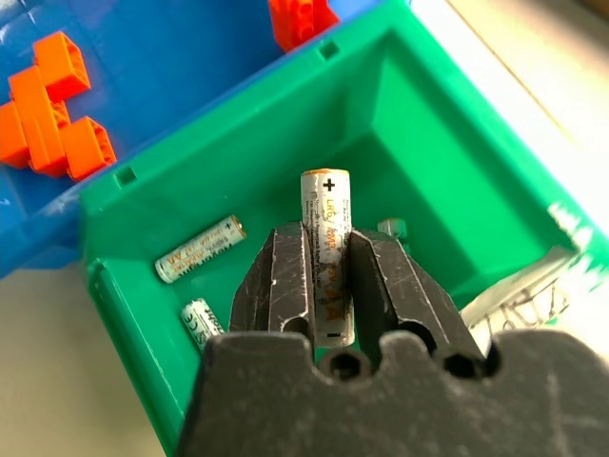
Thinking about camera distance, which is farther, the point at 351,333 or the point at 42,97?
the point at 42,97

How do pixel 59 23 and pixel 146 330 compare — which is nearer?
pixel 146 330

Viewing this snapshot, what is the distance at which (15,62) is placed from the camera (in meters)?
0.26

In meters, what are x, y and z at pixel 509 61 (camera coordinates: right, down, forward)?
(0.120, -0.095, 0.212)

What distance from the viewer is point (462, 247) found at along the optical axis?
197mm

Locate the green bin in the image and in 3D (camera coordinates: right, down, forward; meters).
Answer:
(419, 182), at (0.065, -0.025, 0.204)

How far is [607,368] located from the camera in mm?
55

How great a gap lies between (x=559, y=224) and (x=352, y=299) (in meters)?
0.07

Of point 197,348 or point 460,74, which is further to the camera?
point 197,348

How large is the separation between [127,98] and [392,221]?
0.19 m

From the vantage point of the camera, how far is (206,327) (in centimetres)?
20.0

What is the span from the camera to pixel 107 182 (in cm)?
14.1

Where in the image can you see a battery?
(325, 249)

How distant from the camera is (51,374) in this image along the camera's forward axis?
0.20 meters

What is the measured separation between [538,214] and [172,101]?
21.8 centimetres

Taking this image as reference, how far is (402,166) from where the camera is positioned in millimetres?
210

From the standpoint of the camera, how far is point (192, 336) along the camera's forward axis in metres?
0.20

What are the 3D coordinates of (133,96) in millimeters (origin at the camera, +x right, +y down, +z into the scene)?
(-111, -87, 248)

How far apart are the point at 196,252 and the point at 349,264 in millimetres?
126
